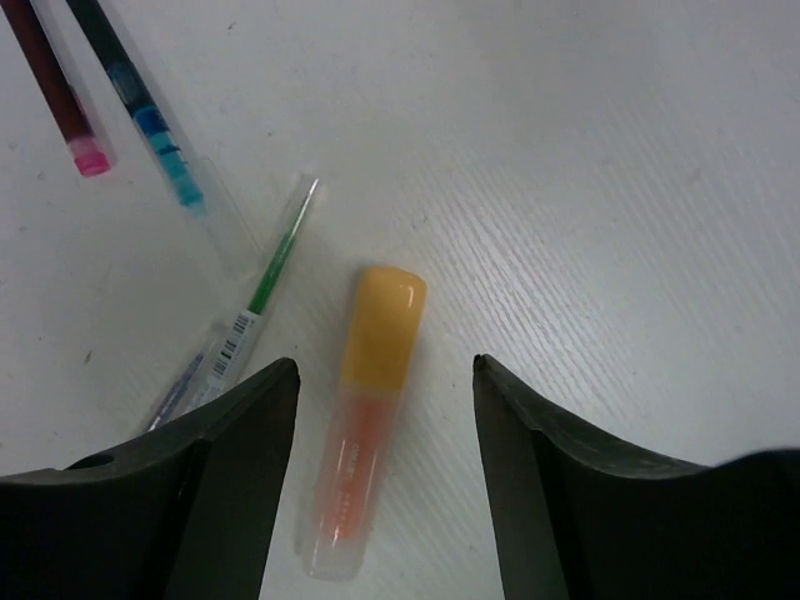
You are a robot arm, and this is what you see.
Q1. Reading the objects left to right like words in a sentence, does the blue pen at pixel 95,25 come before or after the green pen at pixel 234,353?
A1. before

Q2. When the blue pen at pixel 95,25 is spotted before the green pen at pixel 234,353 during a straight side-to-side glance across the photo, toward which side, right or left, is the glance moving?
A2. right

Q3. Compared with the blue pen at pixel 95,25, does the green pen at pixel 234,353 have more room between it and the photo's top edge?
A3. yes

